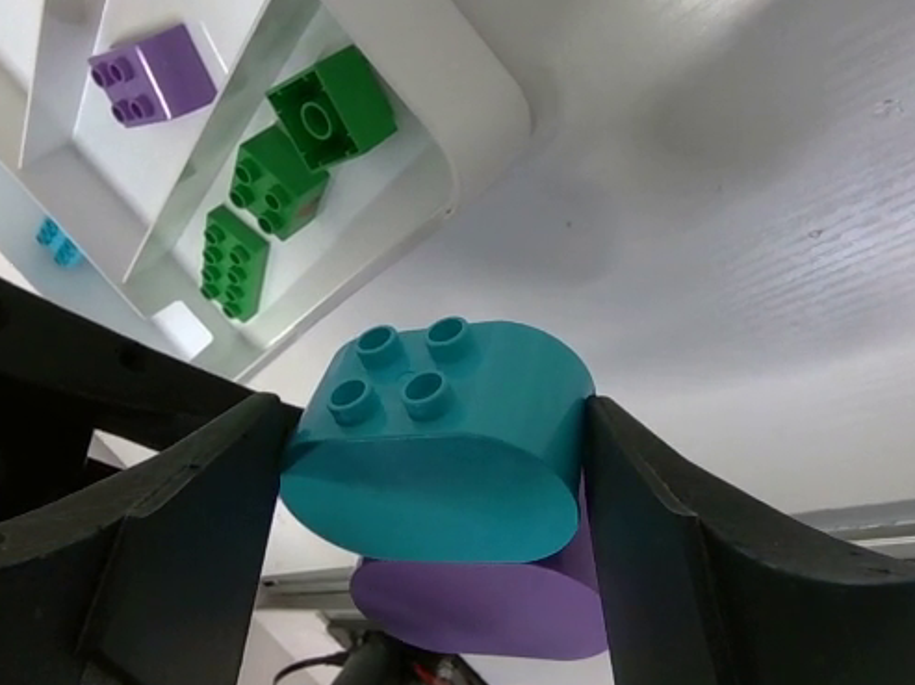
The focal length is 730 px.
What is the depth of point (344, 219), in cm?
30.4
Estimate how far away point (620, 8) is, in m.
0.191
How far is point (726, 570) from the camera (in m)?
0.068
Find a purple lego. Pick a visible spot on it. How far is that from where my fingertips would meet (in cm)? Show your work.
Where the fingertips would meet: at (431, 411), depth ≈ 14.9 cm
Purple lego: at (156, 80), depth ≈ 28.8 cm
Forward = object depth - fingertip depth = 28.8 - 14.9 = 13.9 cm
Right of the fingertips ≈ -11.5 cm
Down from the fingertips ≈ -11.3 cm
Distance = √(forward² + right² + down²) = √(13.9² + (-11.5)² + (-11.3)²) = 21.3 cm
